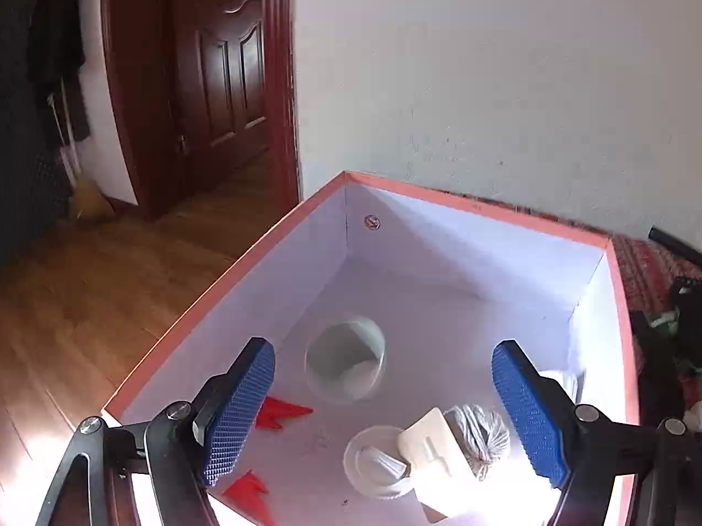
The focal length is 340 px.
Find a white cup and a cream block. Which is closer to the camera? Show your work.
White cup: at (346, 367), depth ≈ 33.0 cm
Cream block: at (433, 445), depth ≈ 22.4 cm
Depths: 22.4 < 33.0
Answer: cream block
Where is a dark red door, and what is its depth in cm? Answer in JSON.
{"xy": [225, 61], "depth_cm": 138.7}
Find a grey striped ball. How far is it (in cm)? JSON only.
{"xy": [480, 432], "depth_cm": 22.9}
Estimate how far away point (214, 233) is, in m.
1.256
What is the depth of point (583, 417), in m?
0.066
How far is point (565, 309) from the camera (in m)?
0.376
